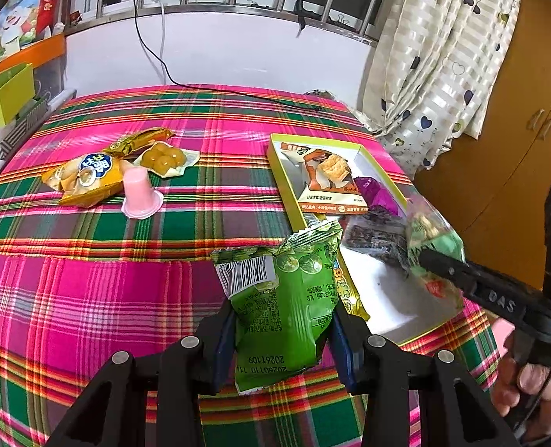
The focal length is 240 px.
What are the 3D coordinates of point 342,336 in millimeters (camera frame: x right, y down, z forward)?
(25, 42, 80)

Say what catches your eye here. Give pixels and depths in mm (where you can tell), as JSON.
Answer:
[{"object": "lime-green box", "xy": [1, 95]}, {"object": "heart-patterned curtain", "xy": [438, 64], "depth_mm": 520}, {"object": "wooden cabinet", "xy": [524, 138]}, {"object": "plaid tablecloth", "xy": [87, 286], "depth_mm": 157}, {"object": "black cable", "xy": [171, 79]}]

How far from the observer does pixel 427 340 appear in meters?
0.187

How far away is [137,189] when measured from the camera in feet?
0.654

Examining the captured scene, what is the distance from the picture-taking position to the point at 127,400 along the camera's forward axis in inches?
1.80

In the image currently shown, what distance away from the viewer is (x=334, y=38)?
576 millimetres

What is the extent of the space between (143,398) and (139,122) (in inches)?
16.19

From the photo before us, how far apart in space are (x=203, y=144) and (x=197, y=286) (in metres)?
0.215

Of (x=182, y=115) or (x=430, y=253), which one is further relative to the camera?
(x=182, y=115)

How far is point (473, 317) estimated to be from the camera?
8.44 inches

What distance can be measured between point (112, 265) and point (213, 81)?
66.7 centimetres

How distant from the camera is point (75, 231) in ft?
0.609

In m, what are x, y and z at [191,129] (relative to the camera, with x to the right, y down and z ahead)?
(-0.132, -0.148, 0.342)

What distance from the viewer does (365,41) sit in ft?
1.927

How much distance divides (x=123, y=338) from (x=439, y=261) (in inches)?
10.17

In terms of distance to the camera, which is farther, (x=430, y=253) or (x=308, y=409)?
(x=430, y=253)

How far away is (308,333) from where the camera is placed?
8.6 cm

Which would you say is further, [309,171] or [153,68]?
[153,68]
